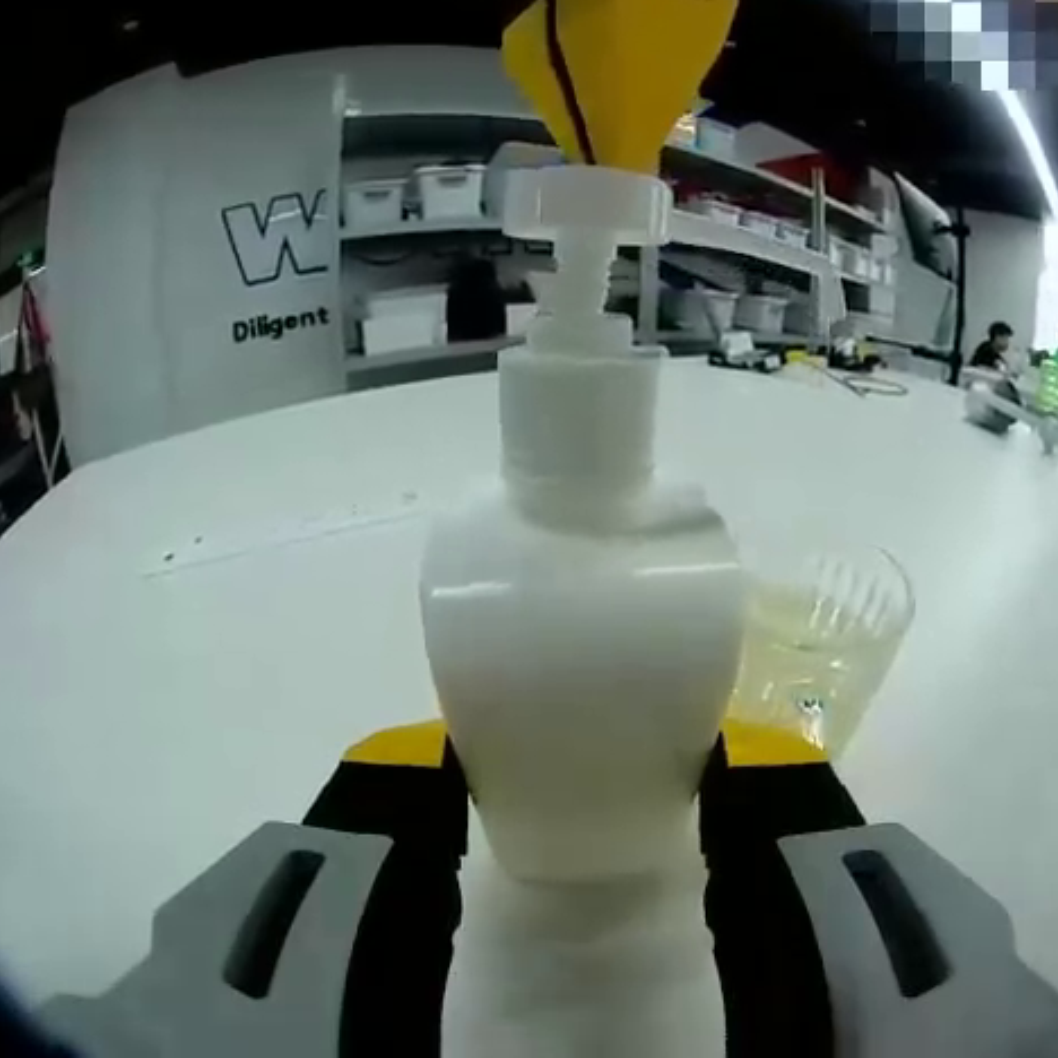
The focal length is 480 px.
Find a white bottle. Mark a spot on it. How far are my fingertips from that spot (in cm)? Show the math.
Where the fingertips would meet: pixel (574, 702), depth ≈ 12.4 cm
White bottle: pixel (582, 593), depth ≈ 7.2 cm
Forward = object depth - fingertip depth = 7.2 - 12.4 = -5.2 cm
Right of the fingertips ≈ 0.2 cm
Down from the fingertips ≈ -3.9 cm
Total distance = √(forward² + right² + down²) = √((-5.2)² + 0.2² + (-3.9)²) = 6.5 cm
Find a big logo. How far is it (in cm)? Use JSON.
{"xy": [274, 238], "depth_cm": 179.8}
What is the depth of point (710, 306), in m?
2.537
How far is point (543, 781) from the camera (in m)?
0.087
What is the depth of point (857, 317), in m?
3.541
